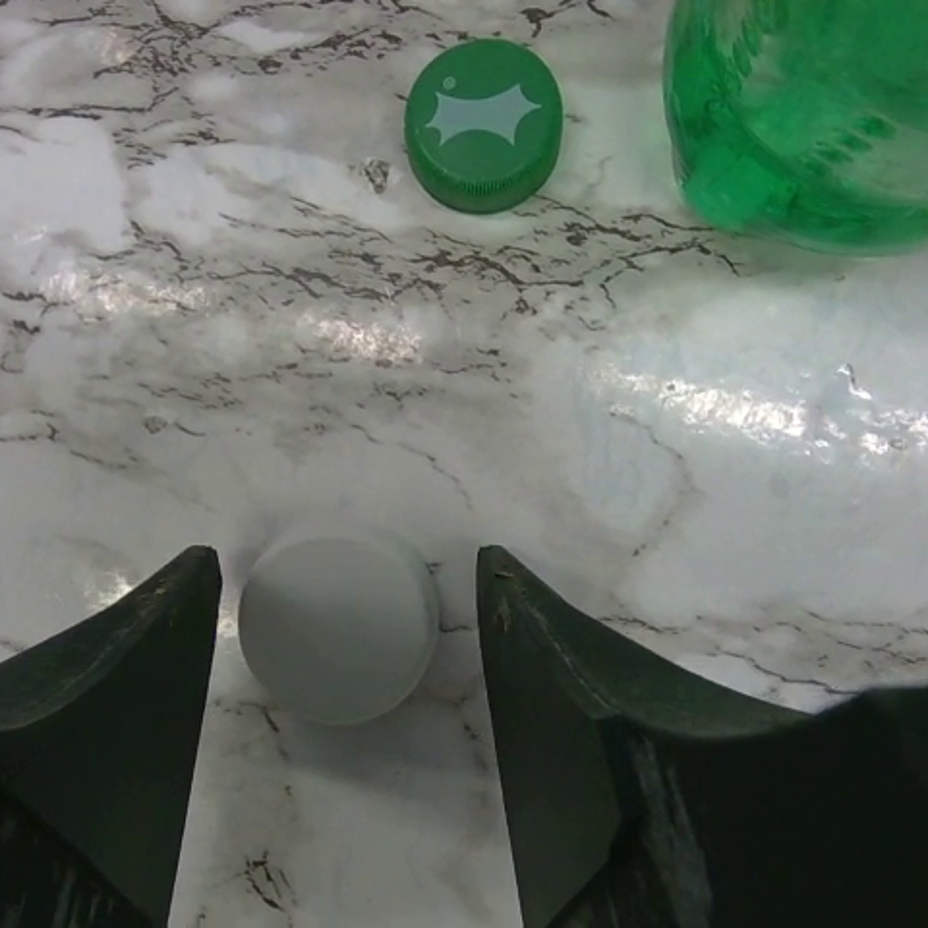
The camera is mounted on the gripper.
If you had to point to where the green bottle at [828, 120] isn't, would you point left or right of centre?

left

The green bottle at [828, 120] gets reached by a sideways scan starting at the image centre if the scan goes which way, right or left?

right

Suppose the small white cap at [339, 609] and the green cap at [484, 111] switched positions. On which side of the small white cap at [339, 609] would the green cap at [484, 111] then be, left or right?

left

With a barrier placed midway between the small white cap at [339, 609] and the green cap at [484, 111], which side of it in the image, right or left, would the arm reach to grab the small white cap at [339, 609]?

left

If a sonar at the camera pinged, whose echo would come back first, the green bottle at [828, 120] or the green cap at [484, 111]?

the green bottle

